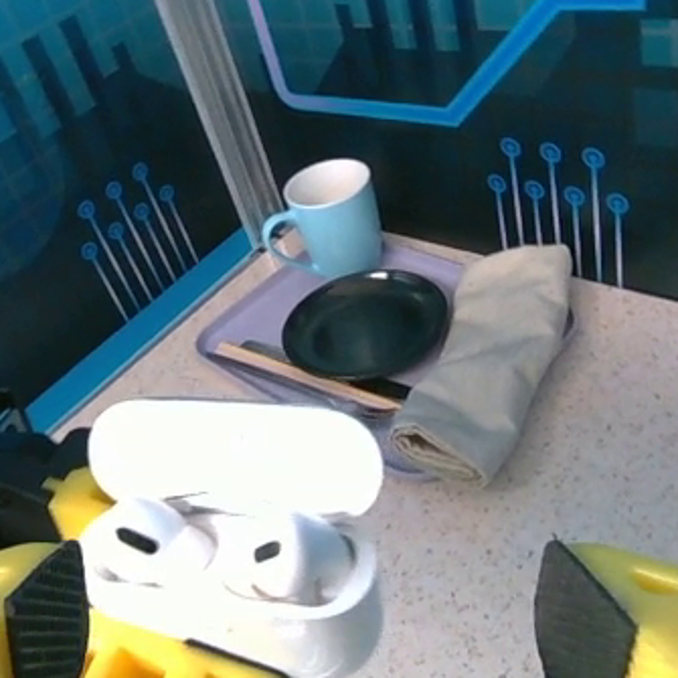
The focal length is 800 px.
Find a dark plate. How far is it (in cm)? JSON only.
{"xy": [369, 322], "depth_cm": 72.2}
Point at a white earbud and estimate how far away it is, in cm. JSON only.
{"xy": [140, 543], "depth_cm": 14.7}
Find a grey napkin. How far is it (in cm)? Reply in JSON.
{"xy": [460, 424], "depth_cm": 55.6}
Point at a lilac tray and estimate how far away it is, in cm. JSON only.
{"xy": [258, 316], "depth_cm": 78.7}
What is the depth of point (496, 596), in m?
0.497
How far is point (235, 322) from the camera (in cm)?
78.8
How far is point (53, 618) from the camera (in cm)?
8.4
